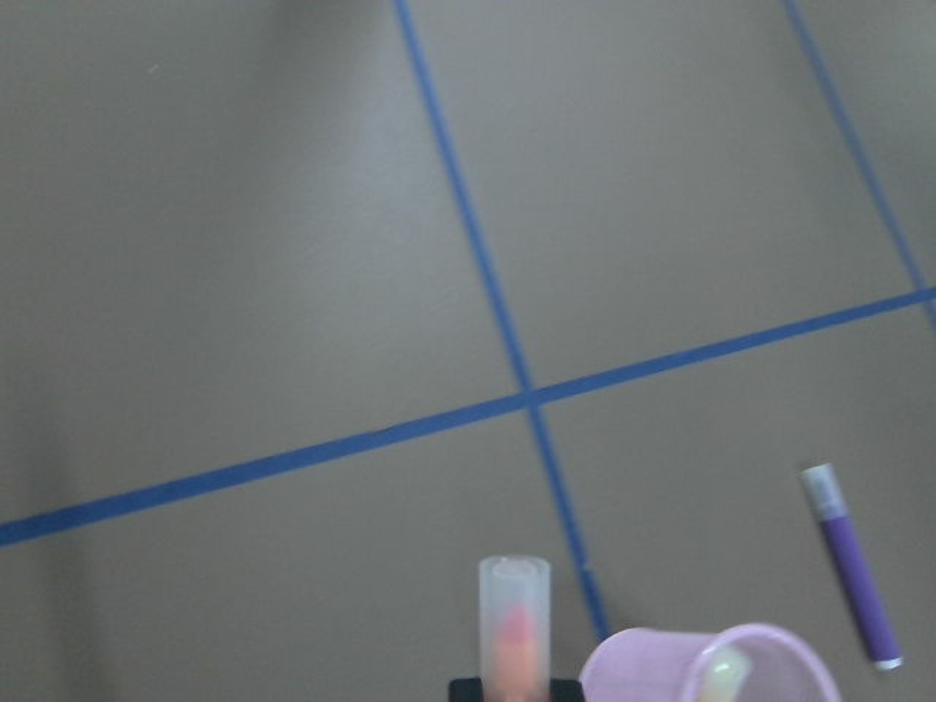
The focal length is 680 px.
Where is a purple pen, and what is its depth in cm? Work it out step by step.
Pixel: (821, 481)
Edges: (815, 467), (890, 669)
Size in pixels = sqrt((890 - 815)**2 + (669 - 467)**2) = 215 px
Real size ~ 13.8 cm
Distance from the camera = focal length * real size / size in pixels = 680 * 13.8 / 215 = 43.6 cm
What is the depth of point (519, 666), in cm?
15.6
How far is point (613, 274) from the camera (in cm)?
47.5
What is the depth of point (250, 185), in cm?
40.3
